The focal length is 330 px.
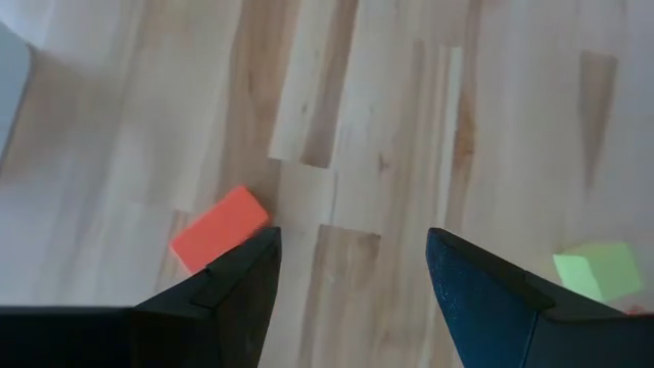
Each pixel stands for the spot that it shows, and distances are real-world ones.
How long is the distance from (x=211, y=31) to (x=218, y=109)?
2.51 inches

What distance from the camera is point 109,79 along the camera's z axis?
0.24 metres

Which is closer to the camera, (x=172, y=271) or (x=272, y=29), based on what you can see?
(x=172, y=271)

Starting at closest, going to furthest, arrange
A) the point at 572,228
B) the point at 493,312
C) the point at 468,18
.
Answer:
the point at 493,312
the point at 572,228
the point at 468,18

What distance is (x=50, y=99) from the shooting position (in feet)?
0.77

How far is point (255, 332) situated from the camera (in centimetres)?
8.0

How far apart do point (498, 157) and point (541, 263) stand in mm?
82

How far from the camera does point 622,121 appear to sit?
257 mm

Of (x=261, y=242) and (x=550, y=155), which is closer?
(x=261, y=242)

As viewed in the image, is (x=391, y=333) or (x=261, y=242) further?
(x=391, y=333)

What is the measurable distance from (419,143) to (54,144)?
26.0 centimetres

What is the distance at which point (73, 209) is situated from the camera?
0.734 ft

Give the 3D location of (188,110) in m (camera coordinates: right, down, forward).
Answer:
(-0.102, -0.055, 0.239)

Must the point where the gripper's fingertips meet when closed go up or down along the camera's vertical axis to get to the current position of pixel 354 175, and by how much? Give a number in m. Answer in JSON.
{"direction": "up", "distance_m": 0.027}

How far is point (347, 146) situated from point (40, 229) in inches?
8.55

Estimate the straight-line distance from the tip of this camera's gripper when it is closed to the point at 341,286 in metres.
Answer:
0.13

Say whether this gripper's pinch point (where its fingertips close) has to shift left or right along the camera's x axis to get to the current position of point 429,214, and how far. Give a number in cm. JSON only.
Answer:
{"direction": "right", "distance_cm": 6.2}

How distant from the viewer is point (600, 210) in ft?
0.80

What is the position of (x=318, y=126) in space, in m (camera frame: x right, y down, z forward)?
(-0.008, -0.044, 0.243)

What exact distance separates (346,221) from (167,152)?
0.14 m

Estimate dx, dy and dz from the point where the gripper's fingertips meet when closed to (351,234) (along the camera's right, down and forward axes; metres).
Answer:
(0.005, 0.014, 0.122)

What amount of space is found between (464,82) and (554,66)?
0.08 metres

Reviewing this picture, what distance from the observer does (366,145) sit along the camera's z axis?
0.24 m

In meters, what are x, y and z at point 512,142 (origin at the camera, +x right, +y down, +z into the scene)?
(0.139, -0.034, 0.249)

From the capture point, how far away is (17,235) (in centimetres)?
21.9

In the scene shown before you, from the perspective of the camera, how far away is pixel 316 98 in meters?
0.25

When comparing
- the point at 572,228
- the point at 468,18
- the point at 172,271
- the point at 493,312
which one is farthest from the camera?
the point at 468,18
